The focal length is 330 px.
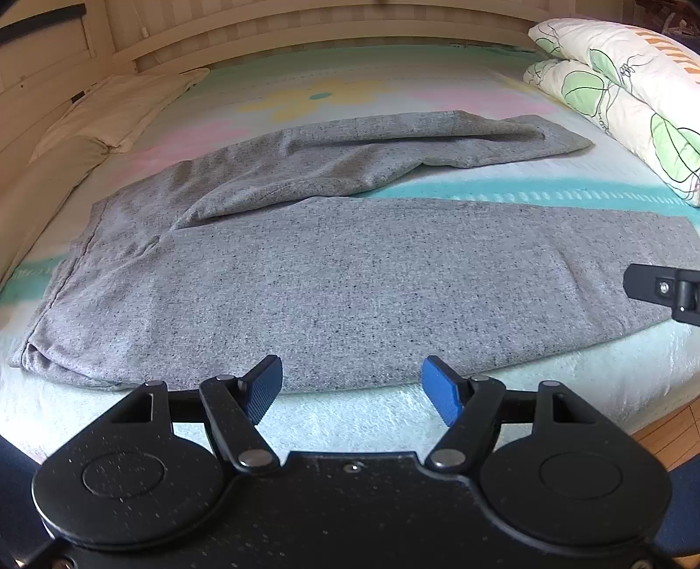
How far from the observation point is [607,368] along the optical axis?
7.02 inches

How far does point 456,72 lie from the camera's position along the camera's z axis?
2.296ft

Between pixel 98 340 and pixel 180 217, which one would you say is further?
pixel 180 217

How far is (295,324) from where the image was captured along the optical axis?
8.86 inches

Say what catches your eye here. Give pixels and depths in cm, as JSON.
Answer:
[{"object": "cream pillow", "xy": [109, 114], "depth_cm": 61.2}]

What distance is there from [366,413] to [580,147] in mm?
501

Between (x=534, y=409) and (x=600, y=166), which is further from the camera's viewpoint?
(x=600, y=166)

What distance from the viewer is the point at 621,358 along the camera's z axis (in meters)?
0.181

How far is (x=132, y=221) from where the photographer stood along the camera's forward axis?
31.2 centimetres

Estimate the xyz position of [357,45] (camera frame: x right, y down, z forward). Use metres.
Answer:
(0.008, -0.927, 1.000)

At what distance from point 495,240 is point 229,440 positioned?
26.7 cm

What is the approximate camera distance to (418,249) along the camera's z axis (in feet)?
0.885

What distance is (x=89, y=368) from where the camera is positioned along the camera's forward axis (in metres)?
0.186

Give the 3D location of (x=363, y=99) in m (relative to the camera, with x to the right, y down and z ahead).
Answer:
(0.017, -0.374, 0.574)

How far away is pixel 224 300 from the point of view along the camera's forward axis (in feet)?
0.797

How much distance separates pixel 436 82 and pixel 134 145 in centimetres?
72.4

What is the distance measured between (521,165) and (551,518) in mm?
419

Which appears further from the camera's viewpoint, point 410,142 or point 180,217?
point 410,142
